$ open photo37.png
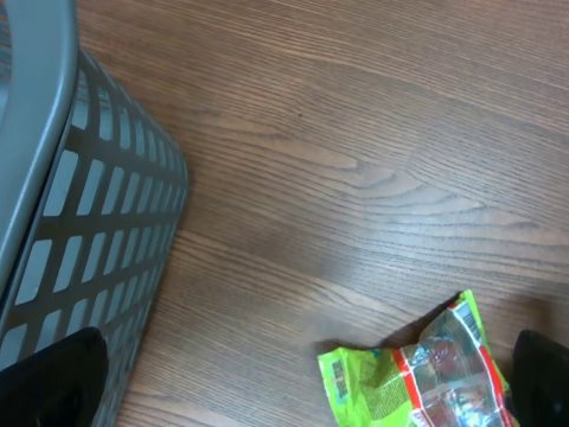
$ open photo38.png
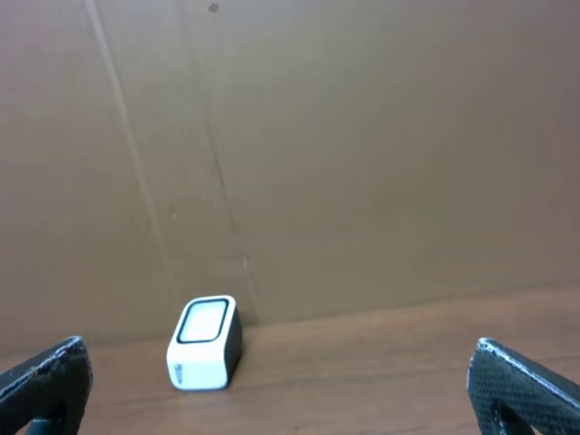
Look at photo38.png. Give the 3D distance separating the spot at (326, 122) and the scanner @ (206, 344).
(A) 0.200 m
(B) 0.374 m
(B) 0.374 m
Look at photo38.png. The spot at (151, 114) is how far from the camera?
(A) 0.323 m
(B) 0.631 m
(B) 0.631 m
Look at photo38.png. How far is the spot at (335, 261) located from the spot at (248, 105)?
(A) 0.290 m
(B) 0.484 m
(A) 0.290 m
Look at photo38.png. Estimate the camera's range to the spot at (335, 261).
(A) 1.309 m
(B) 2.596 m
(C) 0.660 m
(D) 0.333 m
(C) 0.660 m
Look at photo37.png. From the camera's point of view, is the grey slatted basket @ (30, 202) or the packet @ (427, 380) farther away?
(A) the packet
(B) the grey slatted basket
(A) the packet
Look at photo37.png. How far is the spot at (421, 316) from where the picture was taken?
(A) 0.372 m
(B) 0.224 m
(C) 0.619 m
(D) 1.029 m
(A) 0.372 m
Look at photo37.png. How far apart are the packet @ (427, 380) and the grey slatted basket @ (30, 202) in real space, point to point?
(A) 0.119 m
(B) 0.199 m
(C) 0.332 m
(C) 0.332 m
